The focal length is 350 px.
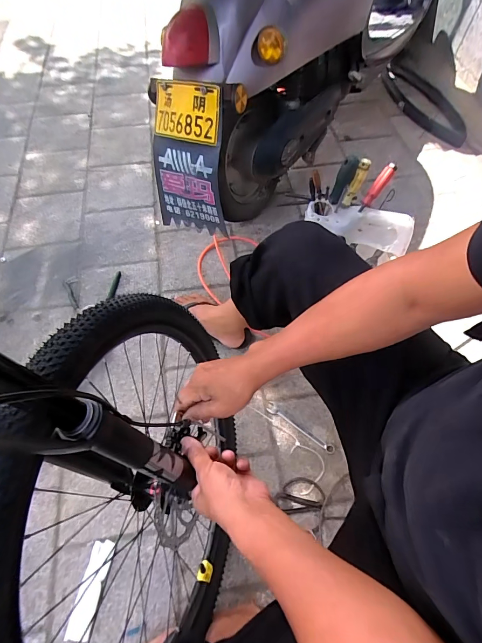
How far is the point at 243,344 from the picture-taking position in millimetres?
985

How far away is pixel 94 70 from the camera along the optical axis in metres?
1.552

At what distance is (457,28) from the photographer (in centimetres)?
151.8

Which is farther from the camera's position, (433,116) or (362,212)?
(433,116)

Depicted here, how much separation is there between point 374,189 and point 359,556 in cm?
65.0

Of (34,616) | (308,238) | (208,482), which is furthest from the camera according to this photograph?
(34,616)

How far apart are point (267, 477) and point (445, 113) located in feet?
5.233

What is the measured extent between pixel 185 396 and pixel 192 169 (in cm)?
61.4

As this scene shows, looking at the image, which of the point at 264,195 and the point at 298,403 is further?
the point at 264,195

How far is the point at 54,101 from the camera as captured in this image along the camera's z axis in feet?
4.790

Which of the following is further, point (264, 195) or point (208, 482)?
point (264, 195)

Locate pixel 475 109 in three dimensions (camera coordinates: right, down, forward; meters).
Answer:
(0.951, -0.859, 1.420)

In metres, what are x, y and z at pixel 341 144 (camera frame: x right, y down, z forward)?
(0.388, -0.685, 1.361)

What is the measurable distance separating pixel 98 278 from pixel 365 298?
0.899 metres

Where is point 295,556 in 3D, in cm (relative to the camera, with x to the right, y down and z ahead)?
(5.6, 24.0, 35.8)

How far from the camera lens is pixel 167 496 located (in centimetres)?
51.5

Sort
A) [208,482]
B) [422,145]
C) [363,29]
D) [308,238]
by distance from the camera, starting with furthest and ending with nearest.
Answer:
[422,145] → [363,29] → [308,238] → [208,482]

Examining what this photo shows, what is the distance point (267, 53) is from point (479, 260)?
0.728 meters

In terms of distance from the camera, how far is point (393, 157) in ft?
4.486

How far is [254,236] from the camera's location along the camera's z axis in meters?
1.163

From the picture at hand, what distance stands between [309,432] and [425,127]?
1.335 meters

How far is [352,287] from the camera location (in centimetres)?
41.6

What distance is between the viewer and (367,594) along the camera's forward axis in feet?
1.052
